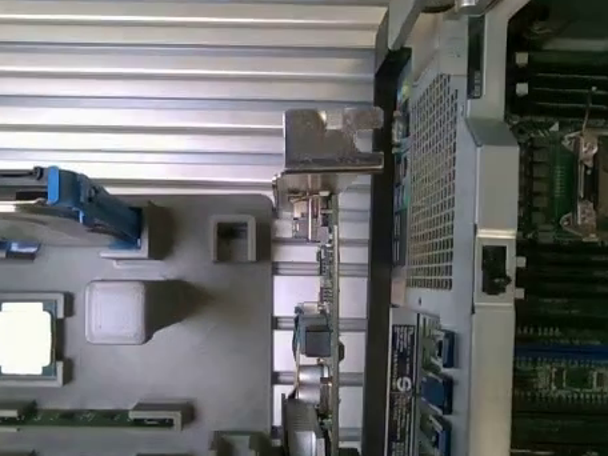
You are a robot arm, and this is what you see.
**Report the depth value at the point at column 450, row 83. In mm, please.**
255 millimetres.

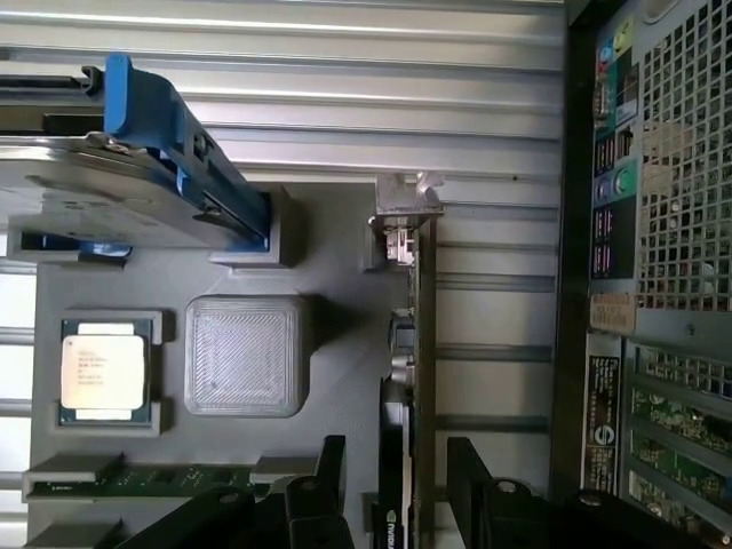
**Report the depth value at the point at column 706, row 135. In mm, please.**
157 millimetres.

